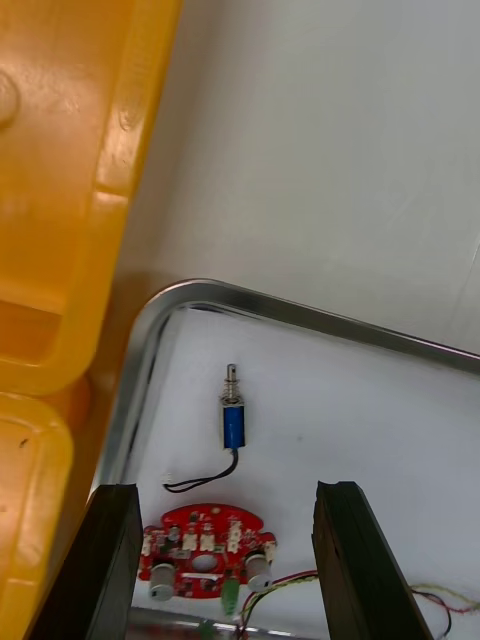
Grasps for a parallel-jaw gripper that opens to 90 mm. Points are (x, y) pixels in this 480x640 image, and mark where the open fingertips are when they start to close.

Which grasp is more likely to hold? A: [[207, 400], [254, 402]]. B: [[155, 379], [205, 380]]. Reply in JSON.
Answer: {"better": "A", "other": "misses"}

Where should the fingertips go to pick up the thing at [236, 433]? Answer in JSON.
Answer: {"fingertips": [[200, 422], [259, 415]]}

